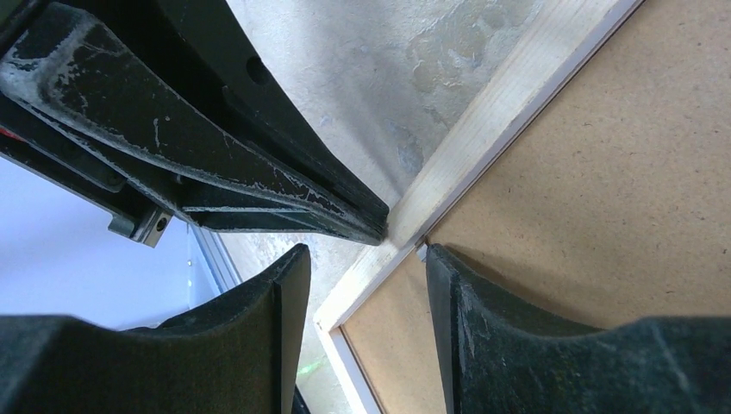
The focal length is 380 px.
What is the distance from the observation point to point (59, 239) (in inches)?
17.61

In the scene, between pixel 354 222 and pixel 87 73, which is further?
pixel 354 222

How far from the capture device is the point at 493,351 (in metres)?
0.069

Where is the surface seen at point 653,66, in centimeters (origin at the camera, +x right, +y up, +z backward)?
(6.6, 3.5, -8.7)

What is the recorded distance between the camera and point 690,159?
0.277 feet

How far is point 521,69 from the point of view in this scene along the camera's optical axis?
0.335 feet

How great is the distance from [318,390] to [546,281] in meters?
0.236

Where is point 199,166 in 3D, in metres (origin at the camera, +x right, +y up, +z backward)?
(-0.049, 0.013, -0.105)

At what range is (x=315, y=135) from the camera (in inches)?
5.25

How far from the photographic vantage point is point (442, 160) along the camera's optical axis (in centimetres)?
12.9

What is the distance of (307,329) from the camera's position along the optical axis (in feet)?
0.955

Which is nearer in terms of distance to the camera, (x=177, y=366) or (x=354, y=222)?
(x=177, y=366)

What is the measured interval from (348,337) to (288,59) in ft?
0.587

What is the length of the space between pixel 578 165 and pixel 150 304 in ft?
2.192

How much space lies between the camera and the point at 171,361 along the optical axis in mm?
48

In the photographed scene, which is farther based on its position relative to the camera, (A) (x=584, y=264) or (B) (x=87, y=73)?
(A) (x=584, y=264)
